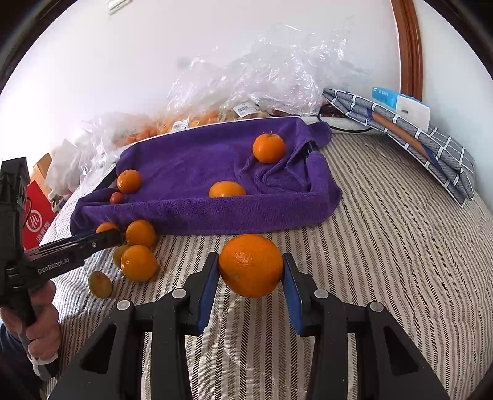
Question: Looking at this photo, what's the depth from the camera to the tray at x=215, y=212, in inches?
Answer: 6.3 in

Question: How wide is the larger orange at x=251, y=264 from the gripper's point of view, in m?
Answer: 0.037 m

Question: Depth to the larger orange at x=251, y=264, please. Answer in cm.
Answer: 10.0 cm

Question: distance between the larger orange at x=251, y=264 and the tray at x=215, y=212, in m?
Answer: 0.072 m

